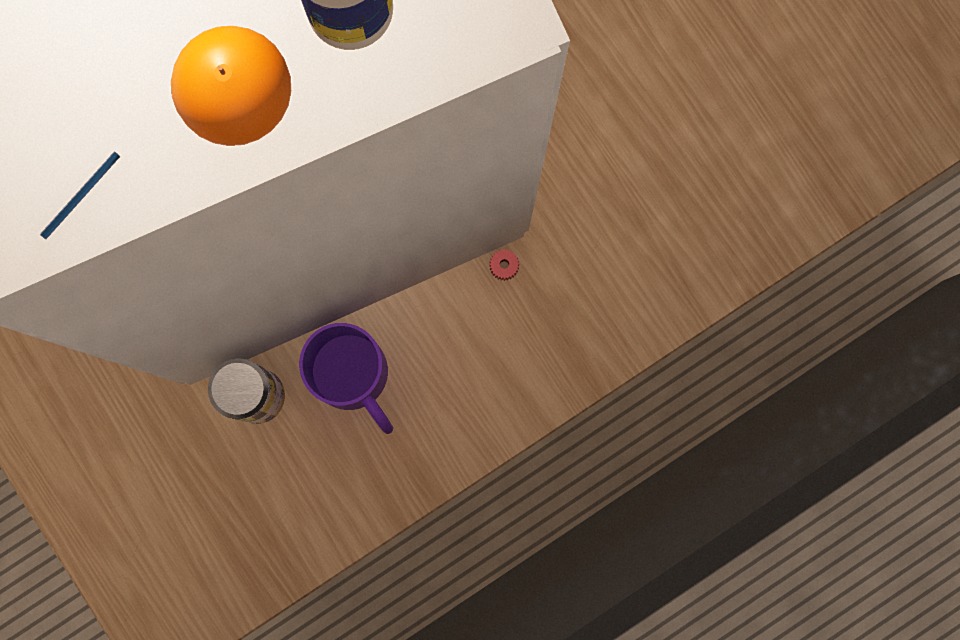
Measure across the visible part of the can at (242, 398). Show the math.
Physical size ≈ 5.1 cm
Edges: (233, 418), (259, 365)
Size in the image = √((259 - 233)² + (418 - 365)²) = 59 px
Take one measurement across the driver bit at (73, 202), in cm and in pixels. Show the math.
Physical size ≈ 6.0 cm
Edges: (43, 236), (117, 153)
Size in the image = √((117 - 43)² + (236 - 153)²) = 111 px
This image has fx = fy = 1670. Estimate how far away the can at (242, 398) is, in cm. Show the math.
Distance = focal length · physical size / size in the image = 1670 · 5.1 / 59 = 144.4 cm
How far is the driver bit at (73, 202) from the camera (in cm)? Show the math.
Distance = focal length · physical size / size in the image = 1670 · 6.0 / 111 = 90.3 cm
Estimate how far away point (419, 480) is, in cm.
157.3
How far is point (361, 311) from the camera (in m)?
1.59
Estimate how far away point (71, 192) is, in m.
0.89
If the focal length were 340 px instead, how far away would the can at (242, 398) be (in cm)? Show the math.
Distance = focal length · physical size / size in the image = 340 · 5.1 / 59 = 29.4 cm
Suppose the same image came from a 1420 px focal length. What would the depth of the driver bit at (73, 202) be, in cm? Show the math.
Distance = focal length · physical size / size in the image = 1420 · 6.0 / 111 = 76.8 cm
